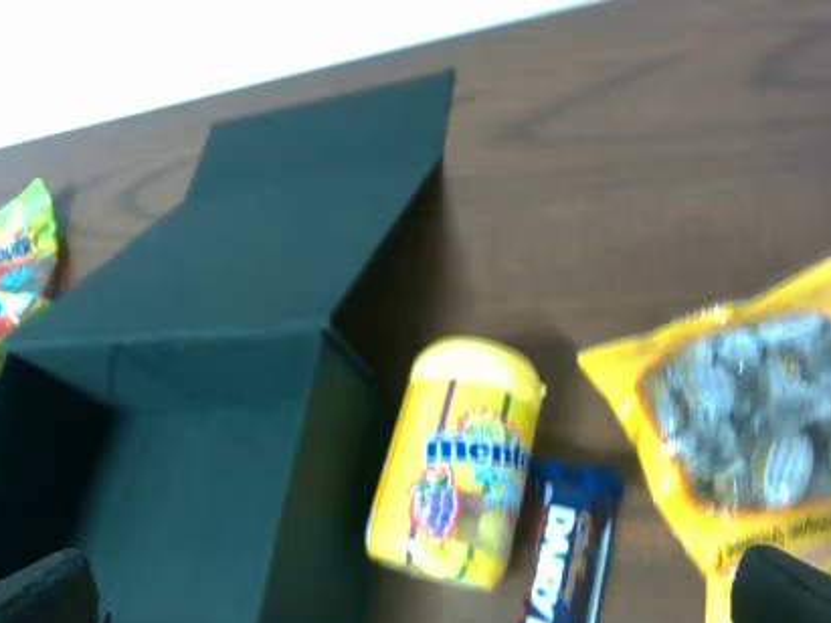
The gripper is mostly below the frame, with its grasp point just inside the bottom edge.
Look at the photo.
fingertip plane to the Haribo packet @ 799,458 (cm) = 12
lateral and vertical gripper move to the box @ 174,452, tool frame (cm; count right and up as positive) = [-13, -13]
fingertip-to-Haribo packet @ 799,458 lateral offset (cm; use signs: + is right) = +13
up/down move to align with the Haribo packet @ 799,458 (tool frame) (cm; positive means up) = -5
